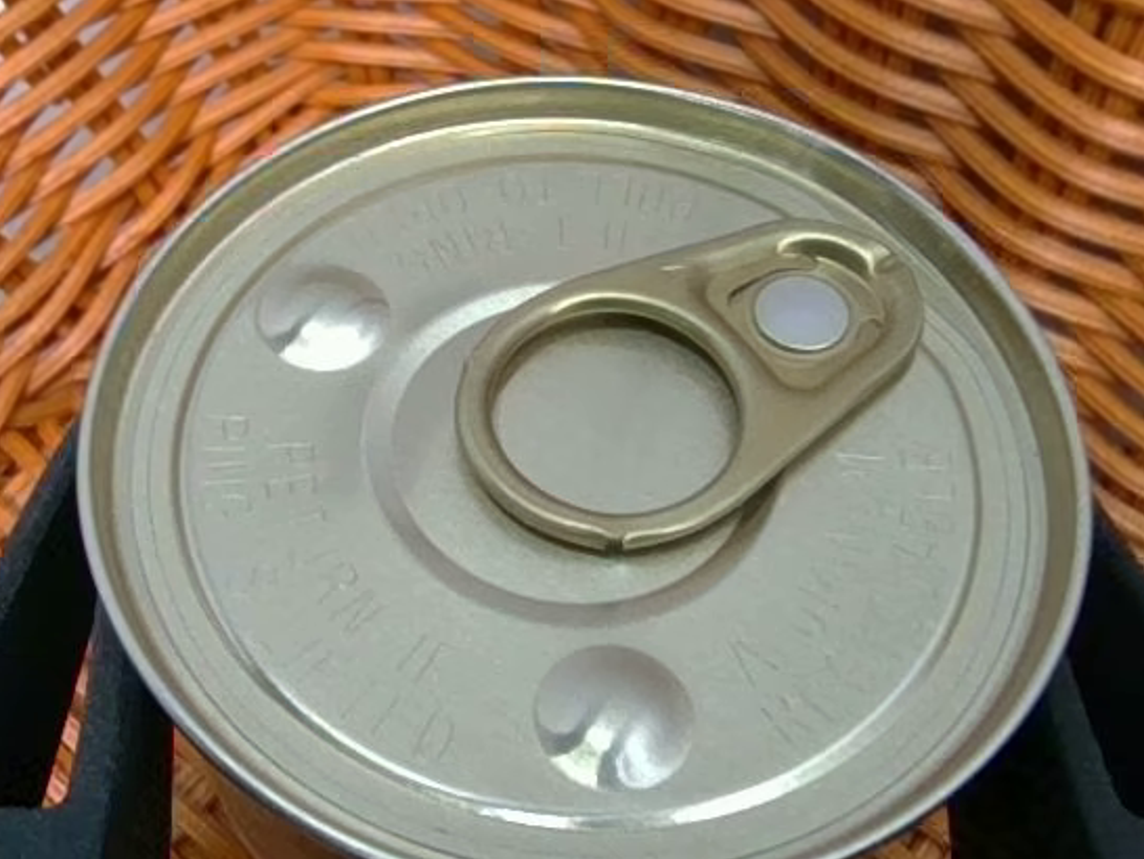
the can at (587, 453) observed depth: 9 centimeters
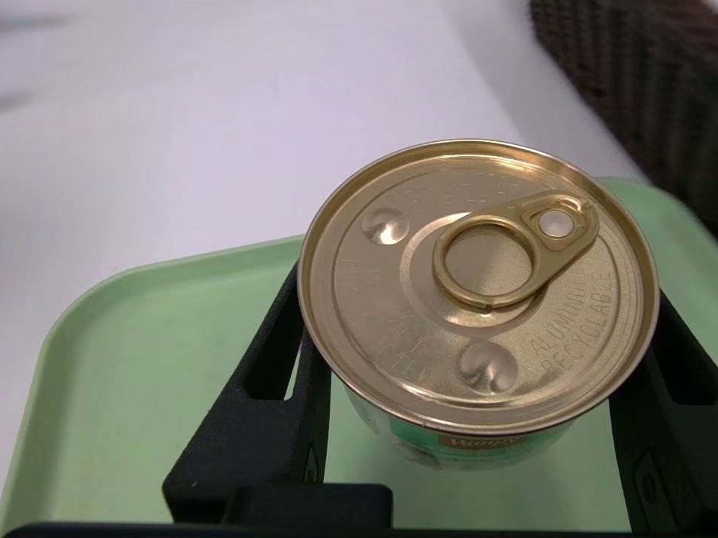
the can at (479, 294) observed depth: 9 centimeters
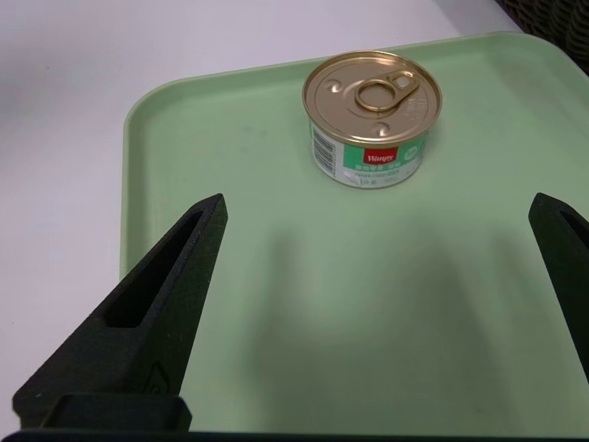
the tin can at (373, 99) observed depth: 19 centimeters
